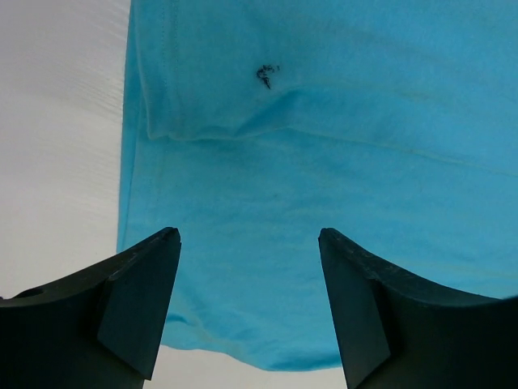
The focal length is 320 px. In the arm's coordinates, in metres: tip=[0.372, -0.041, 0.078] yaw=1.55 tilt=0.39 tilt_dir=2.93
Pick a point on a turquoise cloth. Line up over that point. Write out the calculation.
Turquoise cloth: pixel (283, 119)
Where the gripper would land: (244, 177)
Error right in the picture ≈ 0.024 m
Error up in the picture ≈ 0.038 m
Picture right, in the arm's axes = (cos(yaw), sin(yaw)) = (cos(1.55), sin(1.55)) = (0.021, 1.000)
Picture up, in the arm's axes = (-sin(yaw), cos(yaw)) = (-1.000, 0.021)
Move = error right * picture right + error up * picture up = 0.024 * (0.021, 1.000) + 0.038 * (-1.000, 0.021) = (-0.037, 0.025) m
Goal = tip + move = (0.372, -0.041) + (-0.037, 0.025) = (0.335, -0.016) m
Length of the move = sqrt((-0.037)^2 + 0.025^2) = 0.045 m
Lined up already (within 0.02 m)? 0.045 >= 0.02, so no
